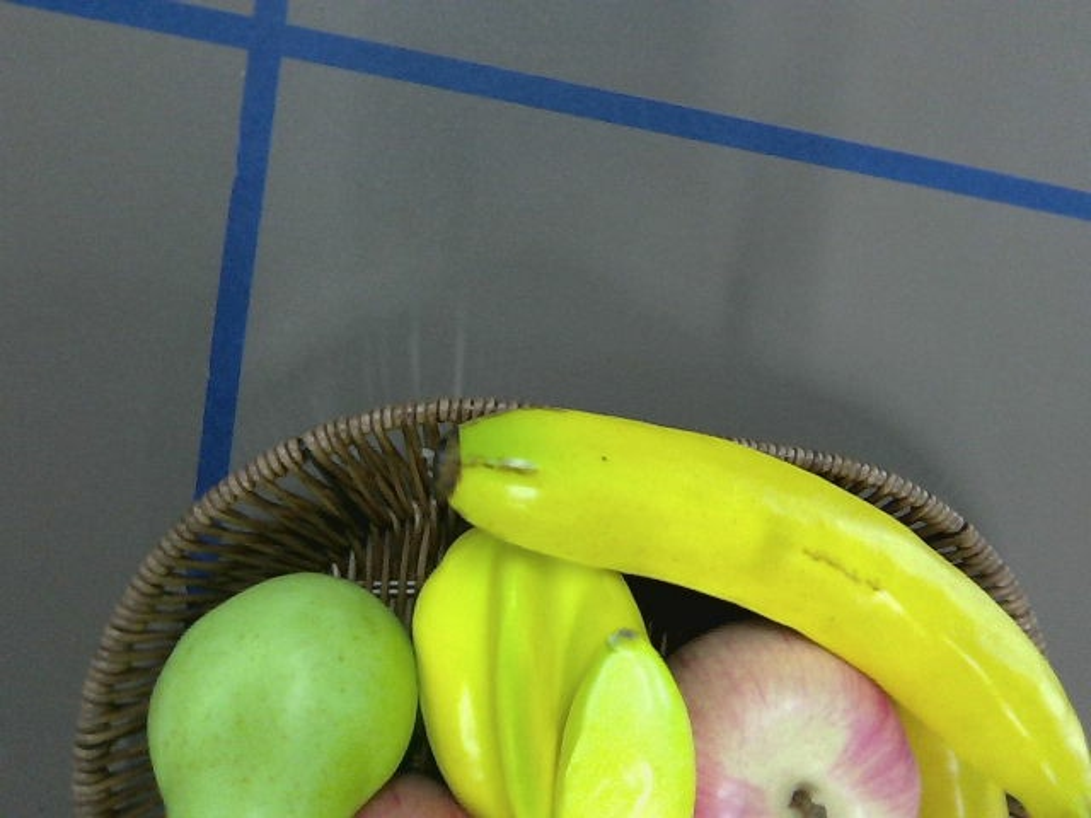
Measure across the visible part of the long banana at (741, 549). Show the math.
True size ~ 18.0 cm
Endpoints: (486, 417), (1079, 725)
Size in the image = sqrt((1079 - 486)**2 + (725 - 417)**2) = 668 px
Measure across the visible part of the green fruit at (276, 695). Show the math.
True size ~ 7.0 cm
Endpoints: (152, 695), (416, 695)
Size in the image = 416 - 152 = 264 px
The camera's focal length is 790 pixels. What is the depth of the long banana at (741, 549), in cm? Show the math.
Depth = focal length * true size / size in the image = 790 * 18.0 / 668 = 21.3 cm
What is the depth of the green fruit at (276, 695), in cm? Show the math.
Depth = focal length * true size / size in the image = 790 * 7.0 / 264 = 20.9 cm
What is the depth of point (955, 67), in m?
0.280
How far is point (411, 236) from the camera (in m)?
0.260
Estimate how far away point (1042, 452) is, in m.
0.302
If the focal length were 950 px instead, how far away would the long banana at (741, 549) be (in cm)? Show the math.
Depth = focal length * true size / size in the image = 950 * 18.0 / 668 = 25.6 cm
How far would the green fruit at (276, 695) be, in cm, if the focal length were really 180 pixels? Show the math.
Depth = focal length * true size / size in the image = 180 * 7.0 / 264 = 4.8 cm
